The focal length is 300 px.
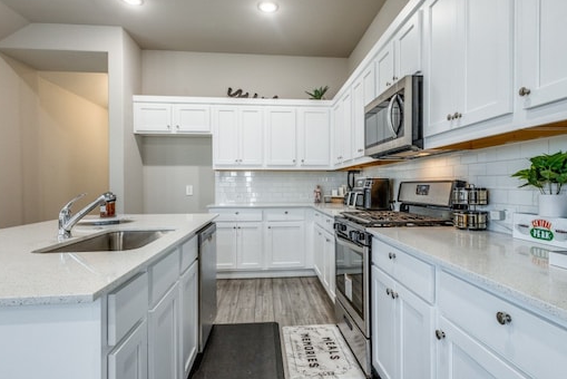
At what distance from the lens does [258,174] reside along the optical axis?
421cm

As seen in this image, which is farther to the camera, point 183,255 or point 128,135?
point 128,135

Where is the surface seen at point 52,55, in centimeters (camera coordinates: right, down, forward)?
(-265, -154, 358)

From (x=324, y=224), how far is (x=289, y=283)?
953mm

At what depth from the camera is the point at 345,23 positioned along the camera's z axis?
340 cm

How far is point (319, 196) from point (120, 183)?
8.14ft

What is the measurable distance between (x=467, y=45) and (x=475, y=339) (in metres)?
1.21

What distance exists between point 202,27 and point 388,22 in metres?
2.06

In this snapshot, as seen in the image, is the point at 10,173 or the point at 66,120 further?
the point at 66,120

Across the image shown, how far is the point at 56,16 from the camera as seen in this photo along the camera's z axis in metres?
3.33

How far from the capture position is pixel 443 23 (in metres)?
1.51

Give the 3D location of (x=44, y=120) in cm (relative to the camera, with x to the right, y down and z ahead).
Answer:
(-322, -92, 417)

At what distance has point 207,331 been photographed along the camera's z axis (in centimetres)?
224

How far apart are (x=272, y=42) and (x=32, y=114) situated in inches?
123

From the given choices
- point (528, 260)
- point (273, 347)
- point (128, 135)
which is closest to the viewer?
point (528, 260)

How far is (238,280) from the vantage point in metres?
3.75

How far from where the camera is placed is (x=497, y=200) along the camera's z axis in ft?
5.25

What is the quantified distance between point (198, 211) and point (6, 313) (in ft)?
11.6

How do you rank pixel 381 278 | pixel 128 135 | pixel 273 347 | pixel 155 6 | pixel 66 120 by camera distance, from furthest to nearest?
pixel 66 120 > pixel 128 135 > pixel 155 6 > pixel 273 347 > pixel 381 278

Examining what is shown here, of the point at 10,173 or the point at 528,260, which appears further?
the point at 10,173

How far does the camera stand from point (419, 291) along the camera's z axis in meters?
1.25

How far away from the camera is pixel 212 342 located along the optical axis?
2267 mm

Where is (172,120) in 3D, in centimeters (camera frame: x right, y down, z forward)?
(-139, -86, 385)
